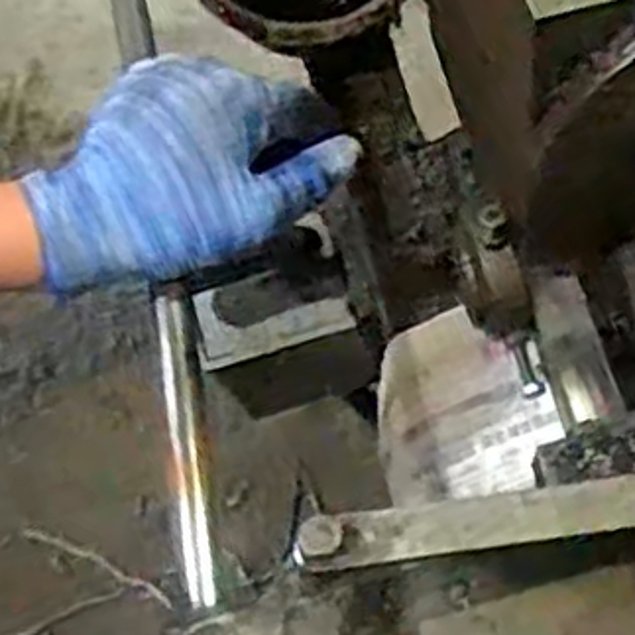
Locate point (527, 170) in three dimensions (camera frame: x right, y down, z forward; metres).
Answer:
(0.070, -0.049, 0.396)

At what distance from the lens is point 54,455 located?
1.45 metres

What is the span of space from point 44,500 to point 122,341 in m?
0.21

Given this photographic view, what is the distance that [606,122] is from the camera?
37.6 centimetres

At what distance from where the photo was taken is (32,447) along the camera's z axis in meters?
1.46

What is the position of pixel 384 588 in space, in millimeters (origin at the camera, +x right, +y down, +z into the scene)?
(24, 96, 436)

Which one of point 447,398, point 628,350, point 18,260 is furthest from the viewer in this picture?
point 447,398

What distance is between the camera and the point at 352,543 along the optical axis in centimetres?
41.3

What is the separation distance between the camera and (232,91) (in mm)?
454

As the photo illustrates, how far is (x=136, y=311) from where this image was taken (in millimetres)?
1383

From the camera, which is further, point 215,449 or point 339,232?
point 215,449

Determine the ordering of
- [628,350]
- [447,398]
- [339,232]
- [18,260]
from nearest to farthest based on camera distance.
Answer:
[18,260] → [628,350] → [447,398] → [339,232]

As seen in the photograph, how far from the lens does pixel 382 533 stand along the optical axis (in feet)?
1.35

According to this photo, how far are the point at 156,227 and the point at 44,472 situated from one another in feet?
3.42

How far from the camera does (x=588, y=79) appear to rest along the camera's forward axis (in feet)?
1.18

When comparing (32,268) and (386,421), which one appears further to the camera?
(386,421)

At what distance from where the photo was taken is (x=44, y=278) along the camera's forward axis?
0.46m

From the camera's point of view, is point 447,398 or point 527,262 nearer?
point 527,262

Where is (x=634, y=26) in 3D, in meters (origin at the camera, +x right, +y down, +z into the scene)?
(0.093, -0.086, 0.344)

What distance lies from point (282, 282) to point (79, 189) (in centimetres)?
25.3

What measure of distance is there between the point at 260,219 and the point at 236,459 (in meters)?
0.86

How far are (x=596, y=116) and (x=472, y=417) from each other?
0.795 ft

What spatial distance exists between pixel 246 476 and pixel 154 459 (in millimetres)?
164
